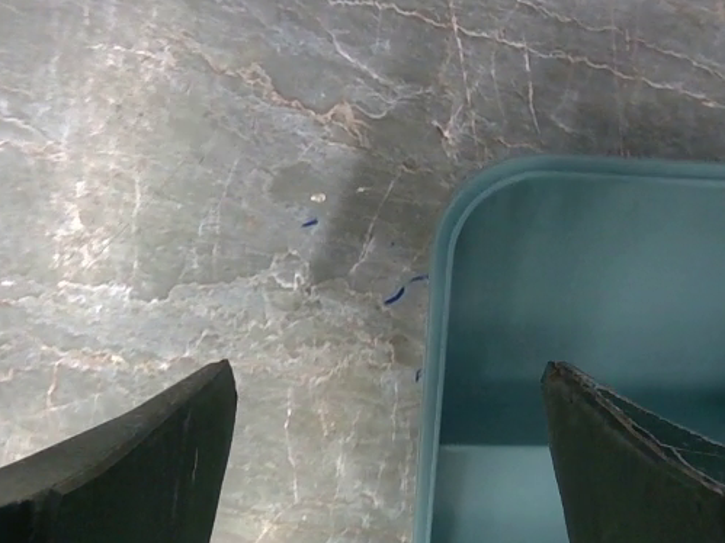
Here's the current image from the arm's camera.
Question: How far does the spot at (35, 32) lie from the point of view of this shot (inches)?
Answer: 6.3 in

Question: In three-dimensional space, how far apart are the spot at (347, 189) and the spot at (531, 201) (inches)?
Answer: 1.9 in

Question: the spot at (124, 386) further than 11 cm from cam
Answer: yes

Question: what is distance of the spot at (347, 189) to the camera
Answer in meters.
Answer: 0.170 m

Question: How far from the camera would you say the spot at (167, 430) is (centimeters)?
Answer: 10.5 cm

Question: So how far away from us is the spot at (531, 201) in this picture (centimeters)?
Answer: 16.9 cm

